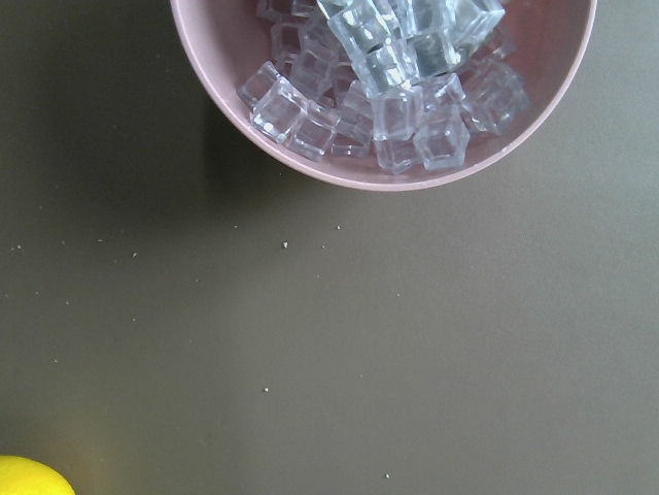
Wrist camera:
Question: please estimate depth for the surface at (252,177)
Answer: Roughly 316mm

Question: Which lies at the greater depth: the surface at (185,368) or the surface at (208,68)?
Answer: The surface at (185,368)

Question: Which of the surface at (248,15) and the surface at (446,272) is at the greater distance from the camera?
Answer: The surface at (446,272)

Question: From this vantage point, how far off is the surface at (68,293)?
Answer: Roughly 313mm

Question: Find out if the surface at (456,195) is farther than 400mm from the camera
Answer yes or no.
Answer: No

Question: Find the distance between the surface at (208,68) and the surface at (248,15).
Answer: Roughly 79mm

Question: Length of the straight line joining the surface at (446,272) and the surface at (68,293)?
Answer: Roughly 254mm

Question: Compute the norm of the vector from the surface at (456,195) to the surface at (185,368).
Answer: Roughly 219mm

